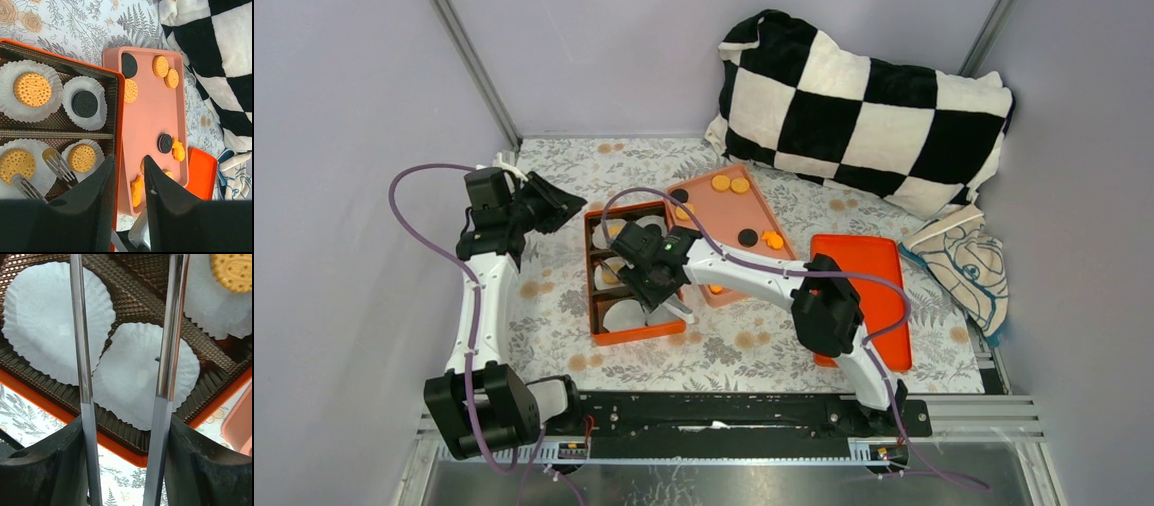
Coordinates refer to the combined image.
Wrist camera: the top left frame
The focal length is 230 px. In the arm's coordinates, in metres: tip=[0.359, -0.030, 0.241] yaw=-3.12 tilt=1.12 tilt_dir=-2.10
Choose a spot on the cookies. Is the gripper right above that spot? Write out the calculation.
Cookies: pixel (32, 89)
Going straight down, the gripper lands at: (10, 142)
Offset right in the picture ≈ 0.027 m
Offset up in the picture ≈ 0.072 m
Picture right, in the arm's axes = (cos(yaw), sin(yaw)) = (cos(-3.12), sin(-3.12)) = (-1.000, -0.022)
Picture up, in the arm's axes = (-sin(yaw), cos(yaw)) = (0.022, -1.000)
Move = offset right × picture right + offset up × picture up = 0.027 × (-1.000, -0.022) + 0.072 × (0.022, -1.000) = (-0.025, -0.073) m
Target = tip + move = (0.359, -0.030) + (-0.025, -0.073) = (0.334, -0.103) m
Distance to move = √((-0.025)² + (-0.073)²) = 0.077 m
Lined up (within 0.02 m)? 0.077 ≥ 0.02, so no
